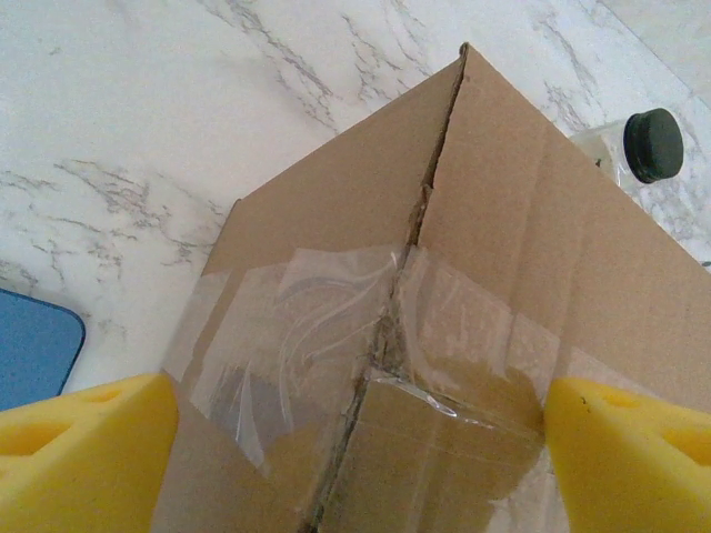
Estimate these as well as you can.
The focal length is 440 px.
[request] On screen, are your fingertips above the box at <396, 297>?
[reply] No
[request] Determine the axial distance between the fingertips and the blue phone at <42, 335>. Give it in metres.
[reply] 0.068 m
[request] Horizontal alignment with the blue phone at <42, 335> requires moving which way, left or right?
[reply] Left
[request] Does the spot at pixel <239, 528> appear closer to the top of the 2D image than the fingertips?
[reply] No
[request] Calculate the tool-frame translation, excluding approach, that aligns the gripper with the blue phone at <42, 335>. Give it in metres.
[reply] Left by 0.129 m, then down by 0.039 m
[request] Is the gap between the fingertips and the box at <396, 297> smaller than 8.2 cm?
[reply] Yes
